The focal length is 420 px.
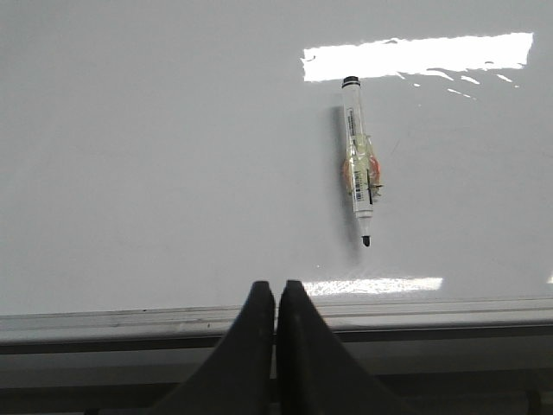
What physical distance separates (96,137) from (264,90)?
146mm

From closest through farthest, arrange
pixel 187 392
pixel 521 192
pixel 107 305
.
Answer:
pixel 187 392
pixel 107 305
pixel 521 192

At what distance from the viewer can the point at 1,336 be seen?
30.4cm

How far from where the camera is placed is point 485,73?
0.379m

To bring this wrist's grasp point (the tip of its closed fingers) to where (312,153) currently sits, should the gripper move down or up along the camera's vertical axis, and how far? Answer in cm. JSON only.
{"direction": "up", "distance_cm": 6.4}

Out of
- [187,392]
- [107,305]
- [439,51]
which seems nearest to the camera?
[187,392]

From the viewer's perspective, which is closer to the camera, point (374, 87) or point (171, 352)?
point (171, 352)

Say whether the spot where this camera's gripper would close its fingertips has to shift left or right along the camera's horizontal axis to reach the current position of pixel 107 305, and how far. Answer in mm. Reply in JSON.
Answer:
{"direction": "left", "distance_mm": 125}

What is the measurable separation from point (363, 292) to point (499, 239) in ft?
0.383

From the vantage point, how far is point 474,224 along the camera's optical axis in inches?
13.36

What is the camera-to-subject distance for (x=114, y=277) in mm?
322

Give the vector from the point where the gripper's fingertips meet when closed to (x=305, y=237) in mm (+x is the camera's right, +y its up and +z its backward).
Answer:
(23, -4, -217)

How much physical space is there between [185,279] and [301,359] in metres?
0.260

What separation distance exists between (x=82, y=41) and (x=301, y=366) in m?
0.390

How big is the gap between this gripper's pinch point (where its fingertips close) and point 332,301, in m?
0.214

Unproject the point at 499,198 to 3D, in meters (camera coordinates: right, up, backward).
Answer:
(0.179, -0.007, -0.346)

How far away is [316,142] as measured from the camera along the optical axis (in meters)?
0.357

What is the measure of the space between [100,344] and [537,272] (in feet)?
1.089

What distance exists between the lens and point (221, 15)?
393 mm

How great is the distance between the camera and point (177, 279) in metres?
0.323

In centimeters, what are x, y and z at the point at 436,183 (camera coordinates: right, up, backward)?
(13.0, 0.5, -34.8)

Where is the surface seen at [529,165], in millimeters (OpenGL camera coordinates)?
(207, 20, -354)

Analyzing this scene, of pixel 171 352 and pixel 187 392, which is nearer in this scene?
pixel 187 392

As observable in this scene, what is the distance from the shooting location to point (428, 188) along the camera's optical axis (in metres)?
0.347

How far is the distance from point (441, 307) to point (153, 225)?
22.7cm

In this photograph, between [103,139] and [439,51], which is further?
[439,51]

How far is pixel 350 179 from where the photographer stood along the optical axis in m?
0.332
